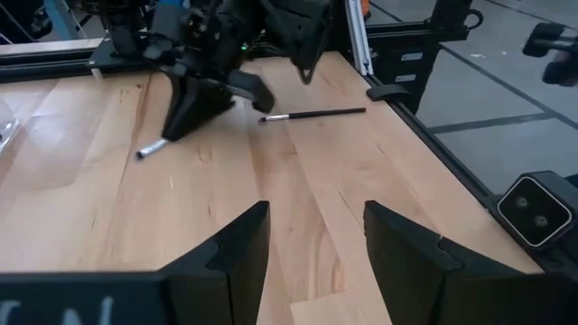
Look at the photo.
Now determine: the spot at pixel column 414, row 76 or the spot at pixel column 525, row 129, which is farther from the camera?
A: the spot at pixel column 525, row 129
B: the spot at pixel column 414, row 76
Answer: A
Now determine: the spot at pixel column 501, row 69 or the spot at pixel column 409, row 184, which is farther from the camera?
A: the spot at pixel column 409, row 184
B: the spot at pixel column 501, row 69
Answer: B
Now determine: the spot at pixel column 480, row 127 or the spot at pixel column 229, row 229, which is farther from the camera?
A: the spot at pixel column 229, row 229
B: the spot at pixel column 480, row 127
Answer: B
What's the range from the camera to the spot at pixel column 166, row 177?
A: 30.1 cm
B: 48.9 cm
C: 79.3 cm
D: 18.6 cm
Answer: A
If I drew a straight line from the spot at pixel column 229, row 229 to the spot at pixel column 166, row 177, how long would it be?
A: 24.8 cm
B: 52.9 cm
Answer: A
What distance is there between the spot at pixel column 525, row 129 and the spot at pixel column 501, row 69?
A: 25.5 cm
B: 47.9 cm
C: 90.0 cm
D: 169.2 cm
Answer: C
